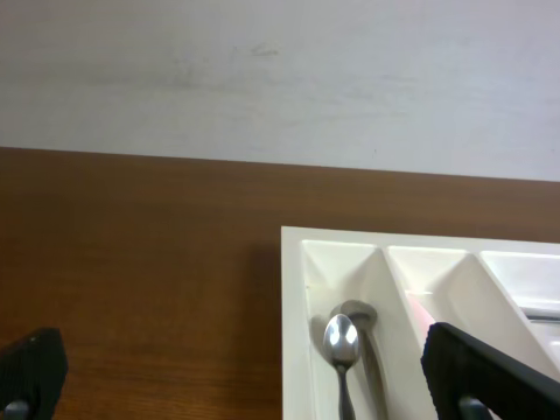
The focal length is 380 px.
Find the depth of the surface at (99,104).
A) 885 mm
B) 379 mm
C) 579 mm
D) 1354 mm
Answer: C
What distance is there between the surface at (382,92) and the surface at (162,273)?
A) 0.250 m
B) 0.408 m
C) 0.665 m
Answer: B
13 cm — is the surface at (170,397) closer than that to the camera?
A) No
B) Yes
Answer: A
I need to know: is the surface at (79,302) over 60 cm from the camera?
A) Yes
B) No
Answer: B
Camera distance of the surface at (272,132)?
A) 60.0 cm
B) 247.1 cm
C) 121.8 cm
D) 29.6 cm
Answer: A
